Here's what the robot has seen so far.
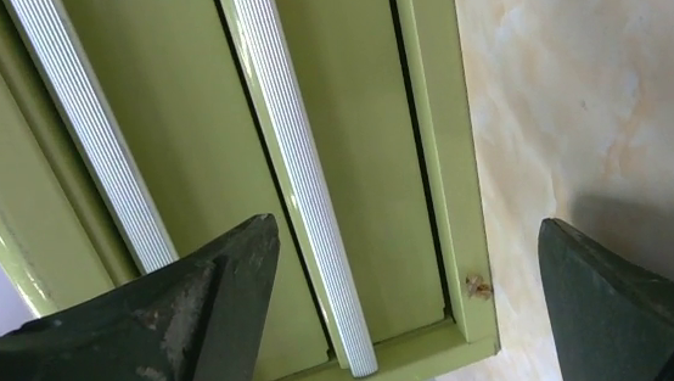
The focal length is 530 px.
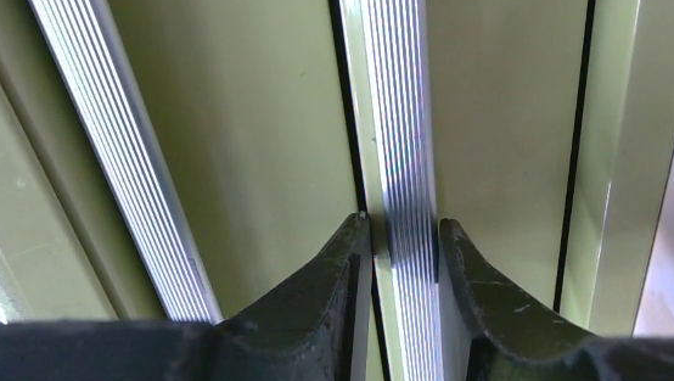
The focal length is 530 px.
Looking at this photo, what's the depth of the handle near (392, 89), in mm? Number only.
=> 111
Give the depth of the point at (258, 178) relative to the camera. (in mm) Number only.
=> 138
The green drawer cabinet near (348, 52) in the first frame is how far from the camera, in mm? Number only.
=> 199
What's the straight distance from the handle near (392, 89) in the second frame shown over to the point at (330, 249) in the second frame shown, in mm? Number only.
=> 37
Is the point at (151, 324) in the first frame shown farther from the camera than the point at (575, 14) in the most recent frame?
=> No.
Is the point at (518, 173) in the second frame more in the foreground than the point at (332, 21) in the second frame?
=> No.
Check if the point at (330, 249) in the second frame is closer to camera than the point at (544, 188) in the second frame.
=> Yes.
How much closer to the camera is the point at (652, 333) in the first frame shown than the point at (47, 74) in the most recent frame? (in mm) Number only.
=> 42
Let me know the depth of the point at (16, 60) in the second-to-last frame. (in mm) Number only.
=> 175
